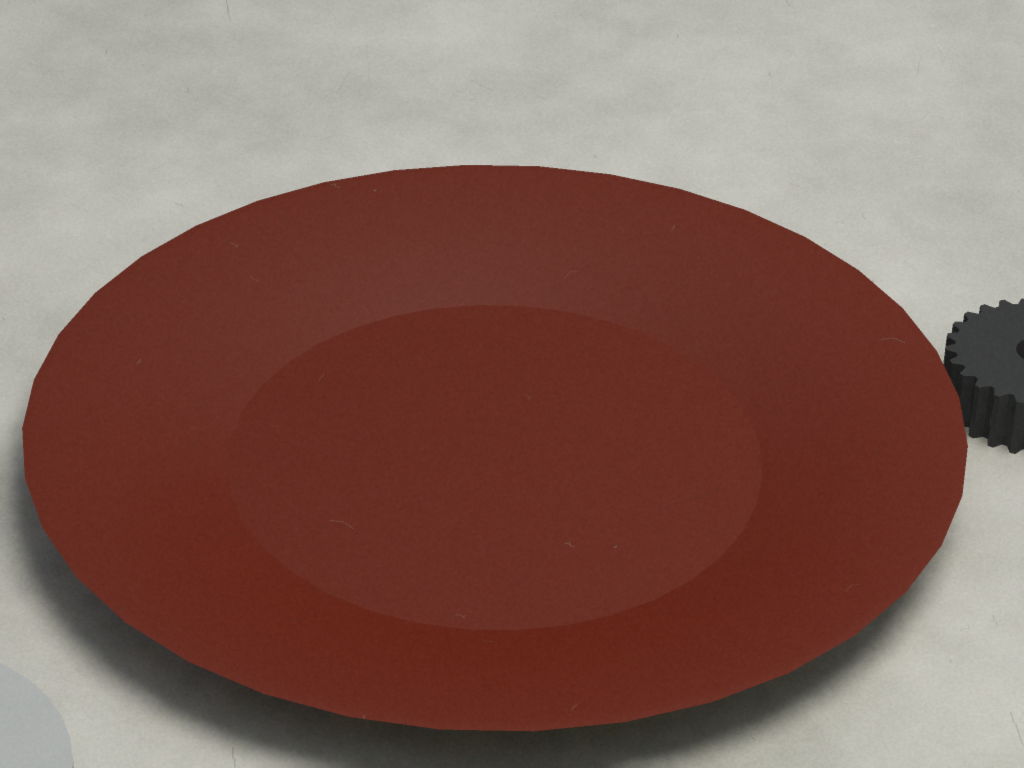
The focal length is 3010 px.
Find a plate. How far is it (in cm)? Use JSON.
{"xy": [494, 448], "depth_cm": 78.0}
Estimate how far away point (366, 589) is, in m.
0.73
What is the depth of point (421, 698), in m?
0.69
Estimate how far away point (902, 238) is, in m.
0.87
